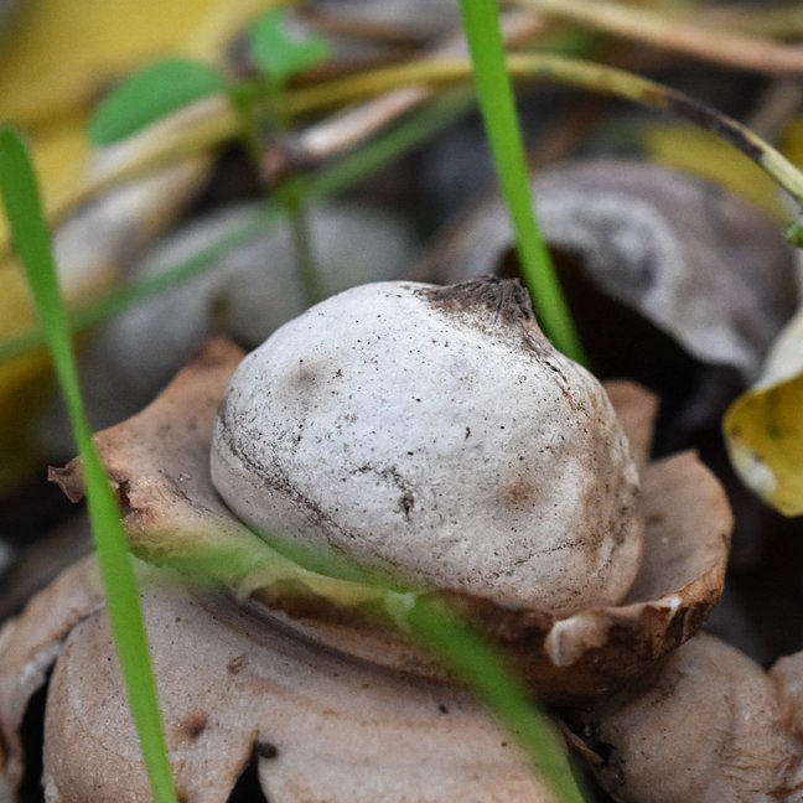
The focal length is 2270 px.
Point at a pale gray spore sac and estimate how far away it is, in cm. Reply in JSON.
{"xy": [434, 450], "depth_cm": 11.8}
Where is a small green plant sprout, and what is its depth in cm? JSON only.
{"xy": [208, 81], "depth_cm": 15.1}
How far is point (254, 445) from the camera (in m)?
0.121
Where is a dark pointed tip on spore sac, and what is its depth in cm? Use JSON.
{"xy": [483, 300], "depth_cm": 12.3}
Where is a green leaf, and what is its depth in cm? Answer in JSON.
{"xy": [153, 97], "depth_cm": 15.0}
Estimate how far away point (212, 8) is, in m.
0.208
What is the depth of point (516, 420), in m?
0.119
